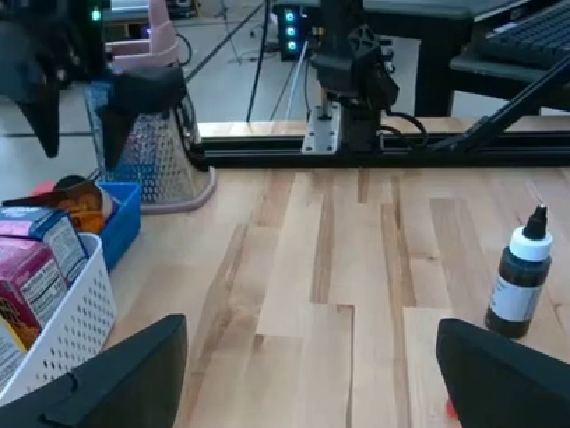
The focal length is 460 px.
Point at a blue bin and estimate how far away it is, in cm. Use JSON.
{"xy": [120, 231], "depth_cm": 50.8}
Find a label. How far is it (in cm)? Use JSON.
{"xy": [514, 300], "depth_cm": 35.8}
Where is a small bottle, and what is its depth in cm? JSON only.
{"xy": [524, 266], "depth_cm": 33.9}
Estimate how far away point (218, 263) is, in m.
0.50
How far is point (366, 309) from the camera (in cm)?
42.3
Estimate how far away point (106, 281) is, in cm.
40.5
